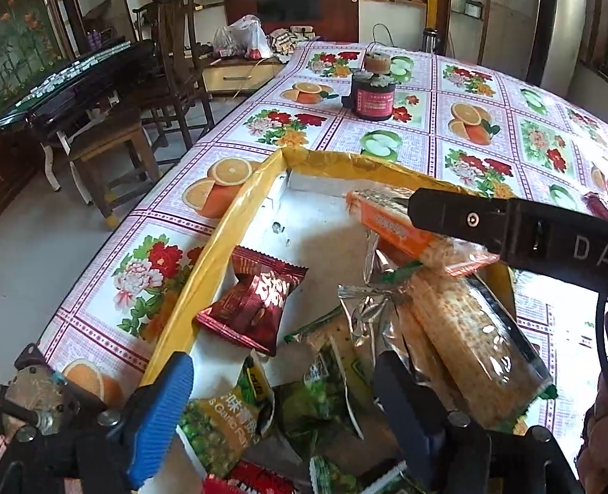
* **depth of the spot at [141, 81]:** 137.6 cm.
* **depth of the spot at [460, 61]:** 45.4 cm.
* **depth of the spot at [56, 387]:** 10.9 cm.
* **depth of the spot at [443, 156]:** 32.1 cm.
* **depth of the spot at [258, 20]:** 189.1 cm.
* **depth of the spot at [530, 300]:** 19.9 cm.
